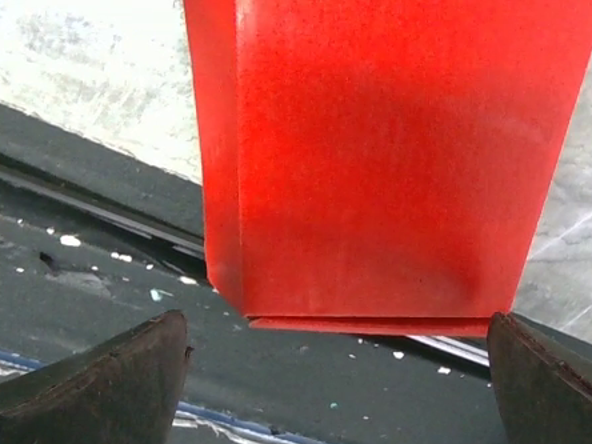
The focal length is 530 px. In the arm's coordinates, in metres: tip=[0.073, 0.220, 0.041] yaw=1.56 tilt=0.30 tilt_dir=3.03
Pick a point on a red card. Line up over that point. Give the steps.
Red card: at (388, 87)
Going straight down, the gripper lands at: (336, 316)
Offset right in the picture ≈ 0.013 m
Offset up in the picture ≈ 0.064 m
Picture right, in the arm's axes = (cos(yaw), sin(yaw)) = (cos(1.56), sin(1.56)) = (0.011, 1.000)
Picture up, in the arm's axes = (-sin(yaw), cos(yaw)) = (-1.000, 0.011)
Move = offset right × picture right + offset up × picture up = 0.013 × (0.011, 1.000) + 0.064 × (-1.000, 0.011) = (-0.064, 0.014) m
Goal = tip + move = (0.073, 0.220) + (-0.064, 0.014) = (0.009, 0.234) m
Length of the move = √((-0.064)² + 0.014²) = 0.066 m
Lined up before moving (within 0.02 m)? 0.066 ≥ 0.02, so no
